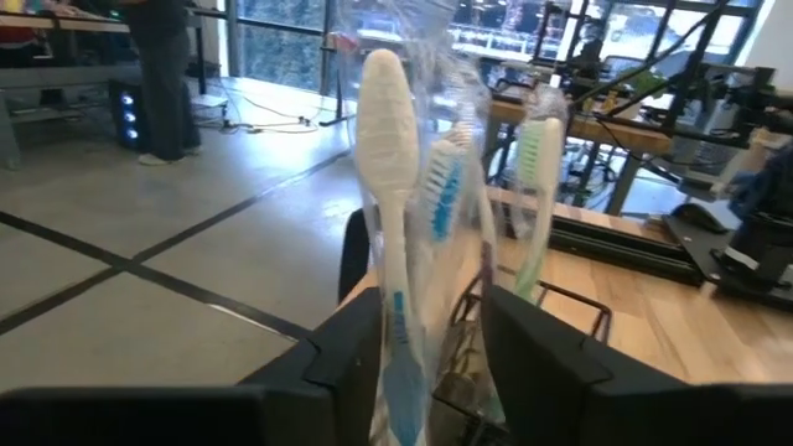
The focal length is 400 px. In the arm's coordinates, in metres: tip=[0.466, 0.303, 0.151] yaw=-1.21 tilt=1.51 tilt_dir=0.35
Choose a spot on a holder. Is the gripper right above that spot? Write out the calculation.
Holder: at (570, 309)
Spot straight below the gripper: (436, 296)
Offset right in the picture ≈ 0.179 m
Offset up in the picture ≈ 0.239 m (measured in the arm's xy plane; from this camera angle, the point appears below the landing spot)
Picture right, in the arm's axes = (cos(yaw), sin(yaw)) = (cos(-1.21), sin(-1.21)) = (0.353, -0.936)
Picture up, in the arm's axes = (-sin(yaw), cos(yaw)) = (0.936, 0.353)
Move = offset right * picture right + offset up * picture up = 0.179 * (0.353, -0.936) + 0.239 * (0.936, 0.353) = (0.287, -0.083) m
Target = tip + move = (0.466, 0.303) + (0.287, -0.083) = (0.753, 0.220) m
Length of the move = sqrt(0.287^2 + (-0.083)^2) = 0.299 m
Lined up (within 0.02 m)? 0.299 >= 0.02, so no
